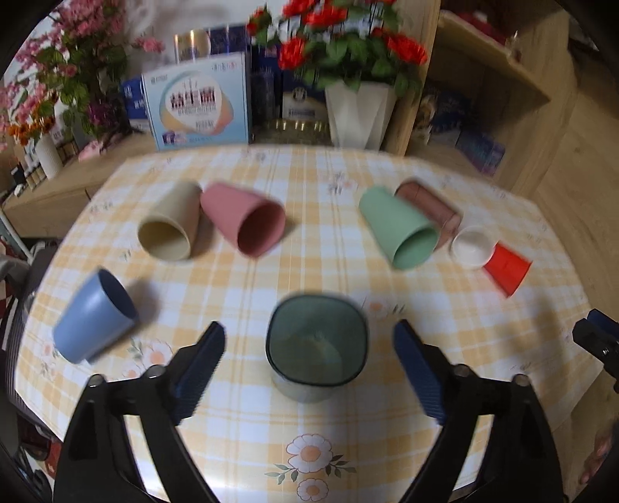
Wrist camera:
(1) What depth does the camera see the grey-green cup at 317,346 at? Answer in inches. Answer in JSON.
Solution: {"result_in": 8.6}
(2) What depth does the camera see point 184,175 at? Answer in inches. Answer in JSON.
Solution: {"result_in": 15.4}
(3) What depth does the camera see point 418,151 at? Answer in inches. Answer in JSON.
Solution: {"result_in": 23.5}
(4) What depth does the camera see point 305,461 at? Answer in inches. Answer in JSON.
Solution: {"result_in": 5.8}
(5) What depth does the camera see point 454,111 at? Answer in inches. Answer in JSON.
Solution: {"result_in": 23.3}
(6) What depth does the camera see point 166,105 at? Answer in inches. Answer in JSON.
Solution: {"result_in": 16.7}
